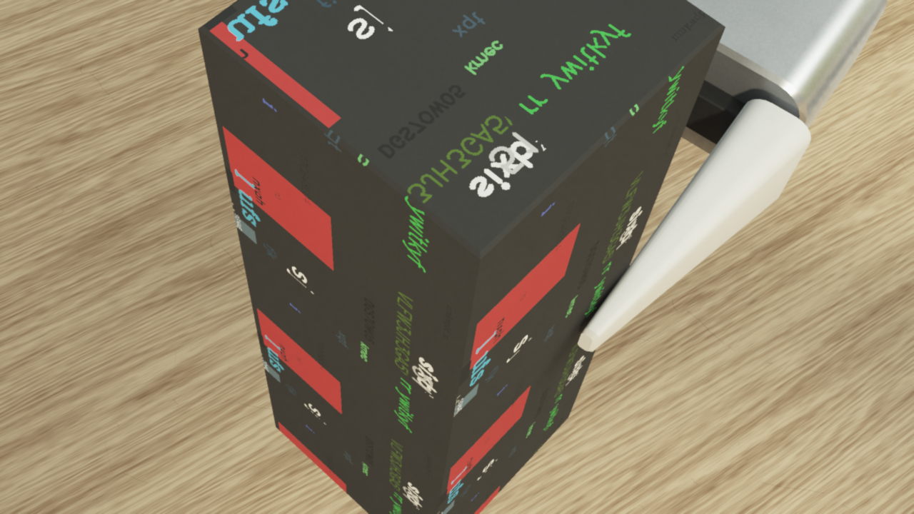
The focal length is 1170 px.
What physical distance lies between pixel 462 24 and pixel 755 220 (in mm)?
557

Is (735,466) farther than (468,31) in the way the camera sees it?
Yes

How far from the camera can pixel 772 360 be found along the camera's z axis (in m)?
0.670

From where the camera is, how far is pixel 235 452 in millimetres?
630

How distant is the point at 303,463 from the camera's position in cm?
62.6

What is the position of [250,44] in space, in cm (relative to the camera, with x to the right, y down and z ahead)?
(-3.7, -3.8, 21.1)

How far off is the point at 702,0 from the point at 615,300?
0.093 m

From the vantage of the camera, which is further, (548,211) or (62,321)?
(62,321)

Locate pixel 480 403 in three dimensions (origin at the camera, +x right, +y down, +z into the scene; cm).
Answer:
(0.5, 3.3, 26.8)

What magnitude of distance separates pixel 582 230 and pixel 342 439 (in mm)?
129

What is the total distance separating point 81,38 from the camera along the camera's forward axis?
86.1 centimetres

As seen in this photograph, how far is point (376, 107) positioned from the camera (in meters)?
0.206

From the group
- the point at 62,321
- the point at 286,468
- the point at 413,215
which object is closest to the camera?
the point at 413,215

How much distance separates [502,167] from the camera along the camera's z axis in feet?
0.661

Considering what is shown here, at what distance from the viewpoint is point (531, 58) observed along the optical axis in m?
0.214

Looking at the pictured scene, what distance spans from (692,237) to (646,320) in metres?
0.392

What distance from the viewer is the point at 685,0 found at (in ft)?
0.731
